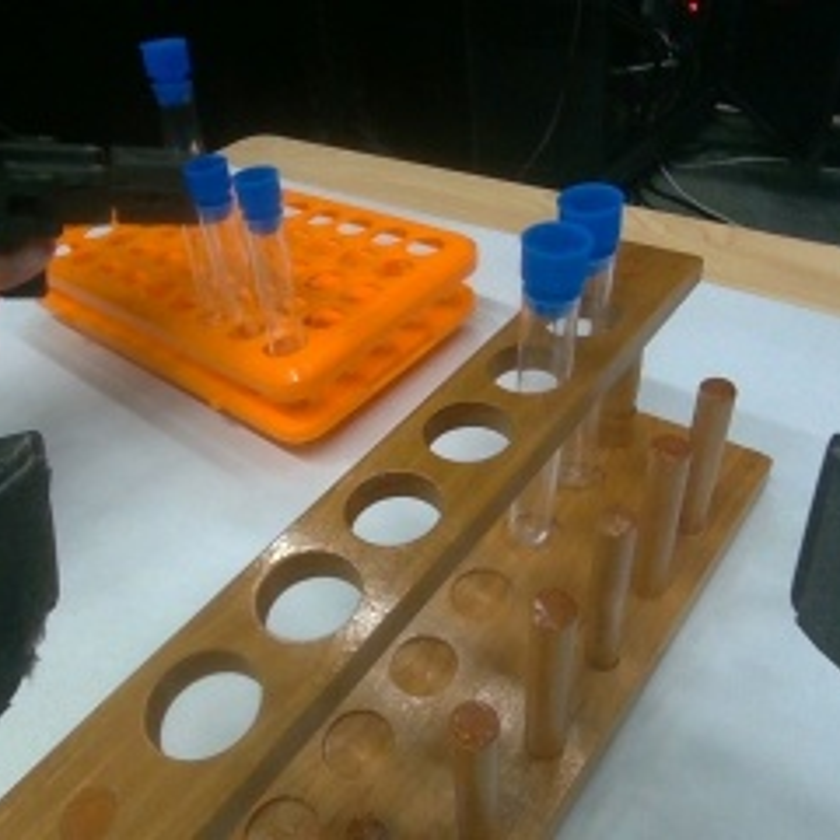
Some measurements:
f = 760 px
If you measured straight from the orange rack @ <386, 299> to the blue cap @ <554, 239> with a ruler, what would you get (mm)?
137
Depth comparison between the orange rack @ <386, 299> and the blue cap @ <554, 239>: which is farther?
orange rack
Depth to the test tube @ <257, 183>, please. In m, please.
0.25
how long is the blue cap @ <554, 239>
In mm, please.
21
